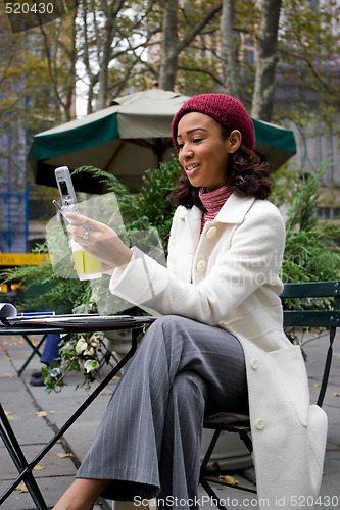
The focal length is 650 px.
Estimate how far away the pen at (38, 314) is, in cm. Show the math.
Opposite edges: (17, 315), (55, 313)
Physical size across the line of sight ≈ 12.4 cm
Size in the image = sqrt((55 - 17)^2 + (315 - 313)^2) = 38 px
Depth = focal length * physical size / size in the image = 650 * 12.4 / 38 = 212.1 cm
